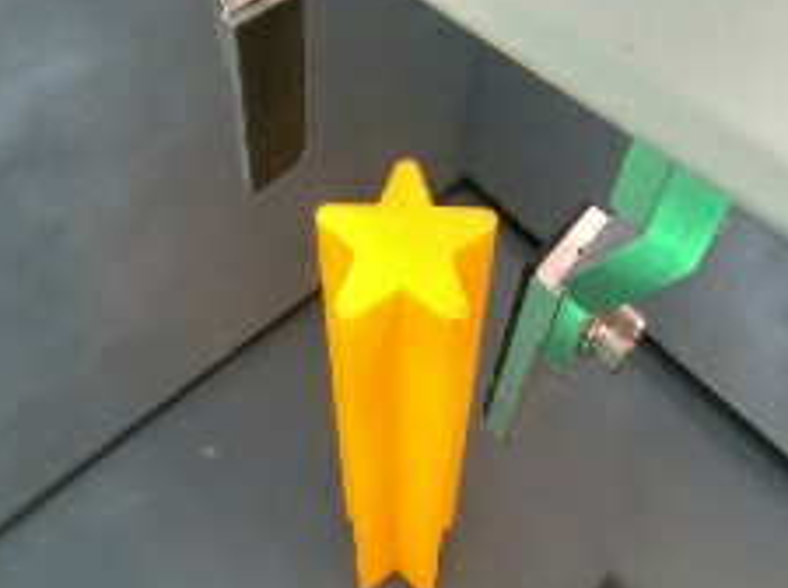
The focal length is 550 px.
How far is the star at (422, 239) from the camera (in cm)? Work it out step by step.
True span ≈ 4.2 cm
Endpoints: (337, 239), (481, 239)
Span in the image = 481 - 337 = 144 px
Depth = focal length * true span / span in the image = 550 * 4.2 / 144 = 16.0 cm
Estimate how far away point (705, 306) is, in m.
0.295
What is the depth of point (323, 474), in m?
0.297
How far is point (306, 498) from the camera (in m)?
0.292
